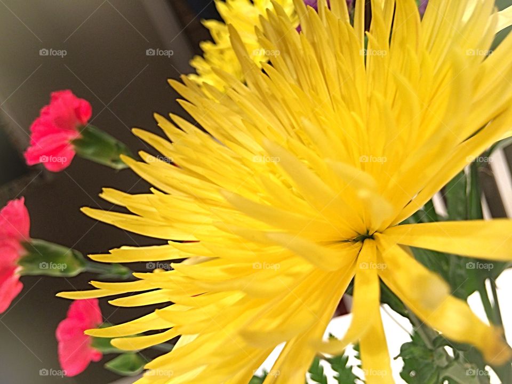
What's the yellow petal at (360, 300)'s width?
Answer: Approximately 0.008m
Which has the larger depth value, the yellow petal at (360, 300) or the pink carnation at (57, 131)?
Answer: The pink carnation
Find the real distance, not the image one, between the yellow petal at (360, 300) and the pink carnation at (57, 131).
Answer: Approximately 0.219m
